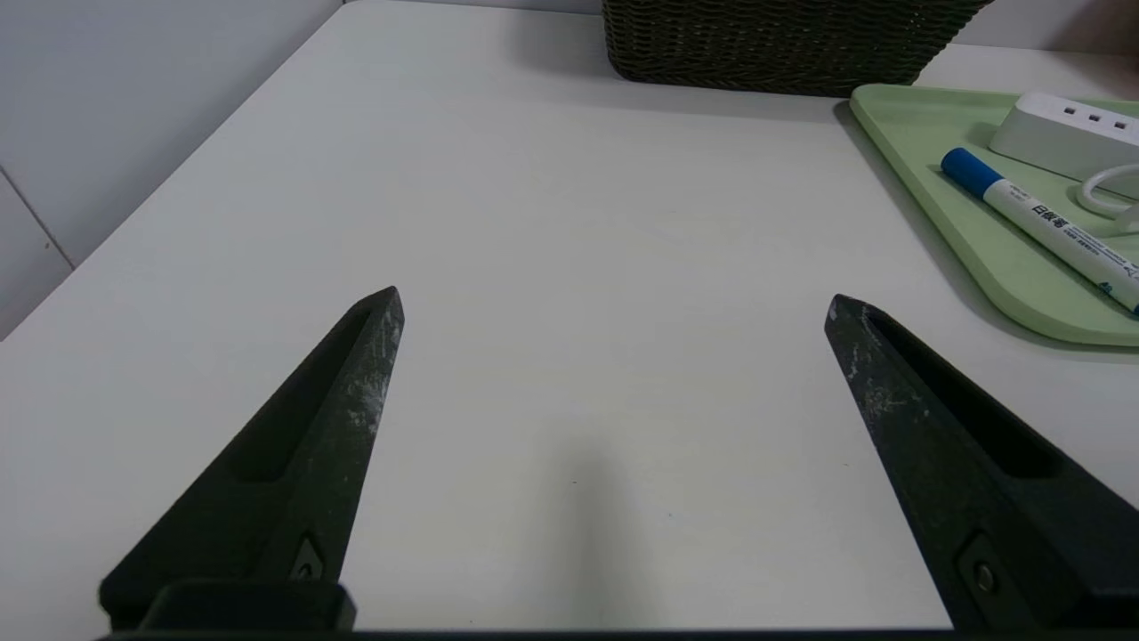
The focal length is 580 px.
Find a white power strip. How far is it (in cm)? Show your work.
Position in the image: (1065, 136)
Endpoints: (1058, 172), (1078, 102)
Apparent span = √((1078 - 1058)² + (172 - 102)²) = 73 px
Real span ≈ 4.9 cm
Depth = focal length × real span / apparent span = 580 × 4.9 / 73 = 38.9 cm
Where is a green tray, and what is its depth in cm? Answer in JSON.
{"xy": [919, 121], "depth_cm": 41.5}
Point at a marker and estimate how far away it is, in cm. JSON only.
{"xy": [1078, 247], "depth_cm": 29.0}
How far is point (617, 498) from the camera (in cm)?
19.2
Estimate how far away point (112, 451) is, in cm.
19.2
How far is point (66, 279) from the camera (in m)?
0.265
